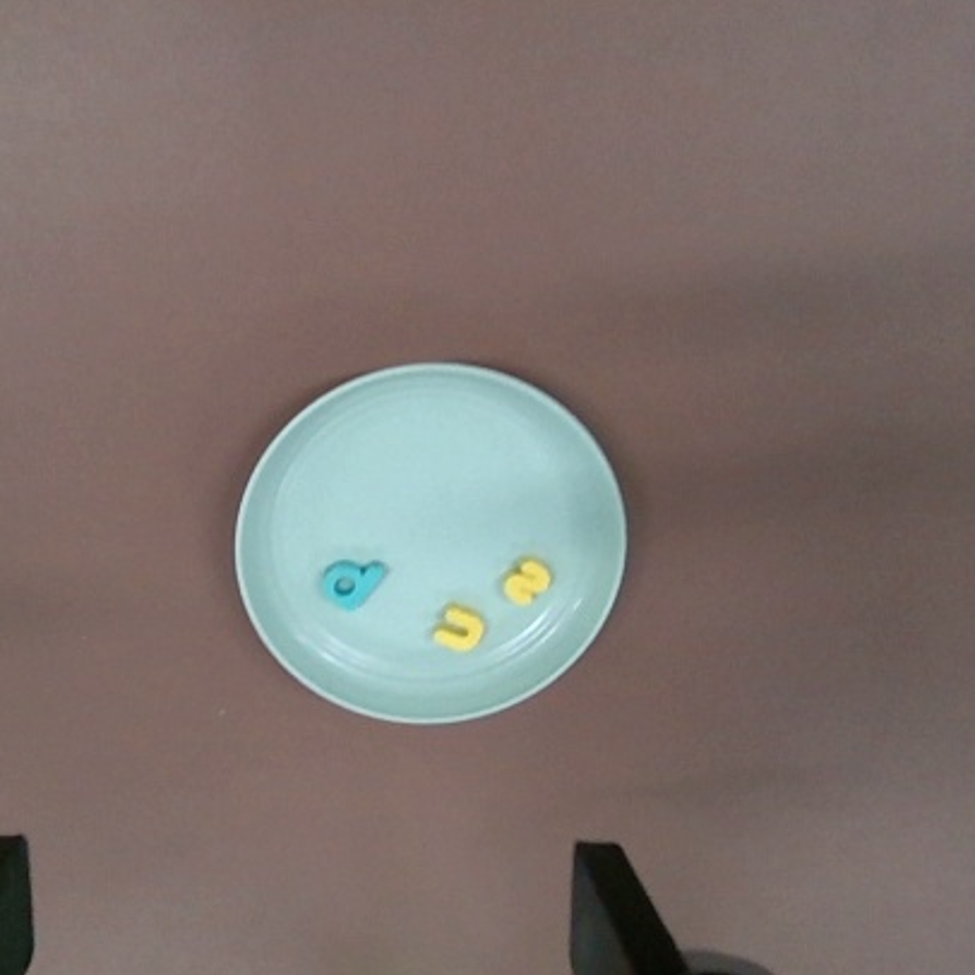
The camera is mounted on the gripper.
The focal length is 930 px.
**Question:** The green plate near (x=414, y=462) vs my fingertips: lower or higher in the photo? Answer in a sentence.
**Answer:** In the photo, the green plate near (x=414, y=462) appears higher than the fingertips.

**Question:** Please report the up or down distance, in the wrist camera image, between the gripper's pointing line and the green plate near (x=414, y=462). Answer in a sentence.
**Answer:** Jog 5.5 centimetres up.

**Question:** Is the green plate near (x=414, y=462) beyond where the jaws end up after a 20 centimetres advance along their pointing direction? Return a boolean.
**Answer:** True

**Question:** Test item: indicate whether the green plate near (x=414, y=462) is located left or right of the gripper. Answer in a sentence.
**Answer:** I'm going with right.

